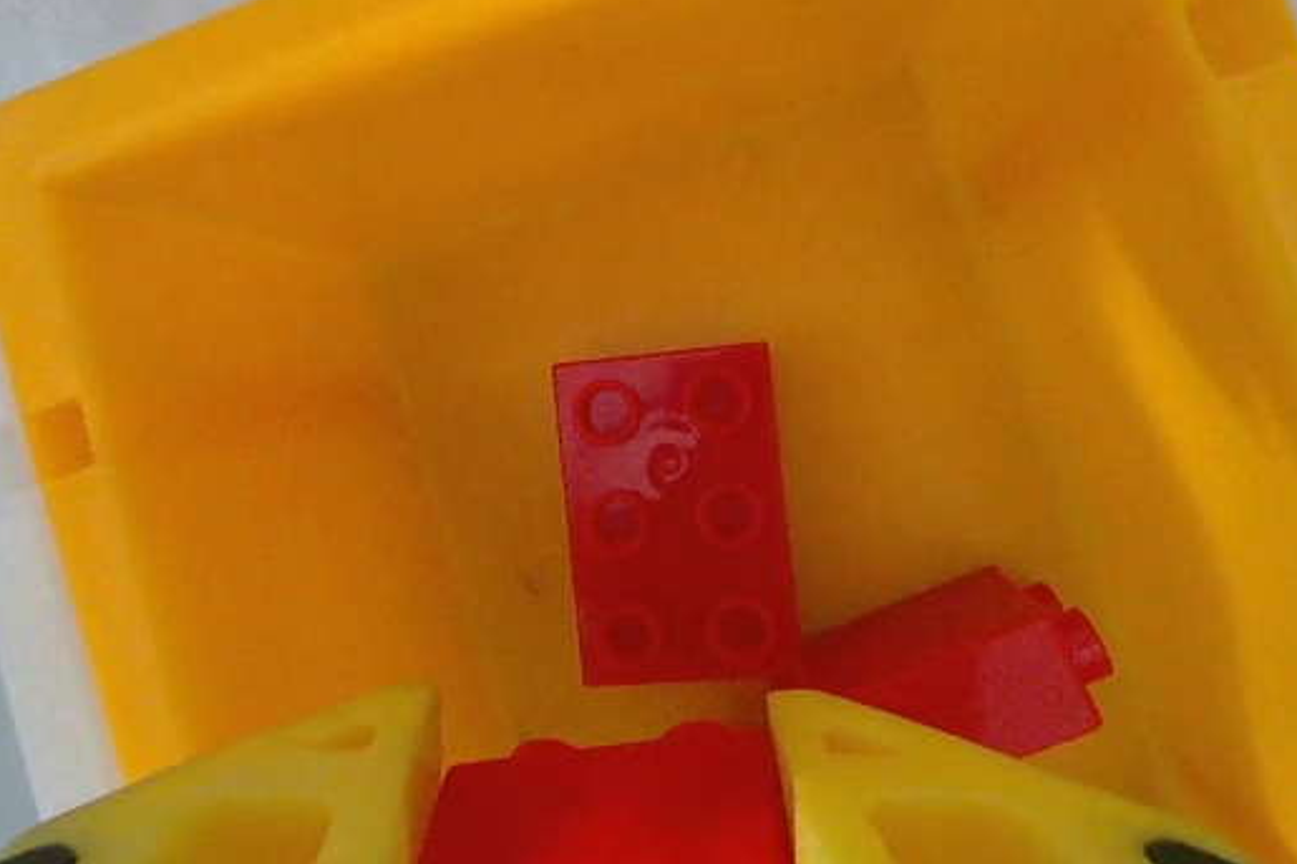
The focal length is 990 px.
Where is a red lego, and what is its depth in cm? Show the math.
Location: (668, 437)
Opposite edges: (660, 352), (693, 678)
Size in pixels = √((693 − 660)² + (678 − 352)²) = 328 px
Physical size ≈ 4.5 cm
Depth = focal length × physical size ÷ size in pixels = 990 × 4.5 ÷ 328 = 13.6 cm
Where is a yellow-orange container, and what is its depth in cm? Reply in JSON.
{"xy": [905, 74], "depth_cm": 15.0}
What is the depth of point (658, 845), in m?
0.08
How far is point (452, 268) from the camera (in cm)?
16.6
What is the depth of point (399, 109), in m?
0.10
